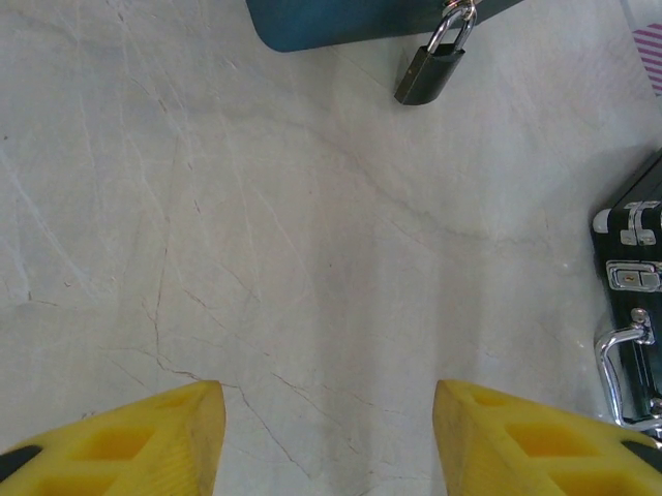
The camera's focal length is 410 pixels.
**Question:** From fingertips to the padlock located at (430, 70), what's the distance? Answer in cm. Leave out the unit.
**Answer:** 17.1

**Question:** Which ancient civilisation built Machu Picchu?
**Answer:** The Inca

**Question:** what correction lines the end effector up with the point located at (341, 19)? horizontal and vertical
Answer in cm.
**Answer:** right by 0.6 and up by 8.4

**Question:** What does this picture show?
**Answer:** A pair of yellow gripper fingers reaches over a pale, veined stone-like surface, with a dark blue object with a padlock at the top and a black case with silver fittings at the right.

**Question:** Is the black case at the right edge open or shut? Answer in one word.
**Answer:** Shut

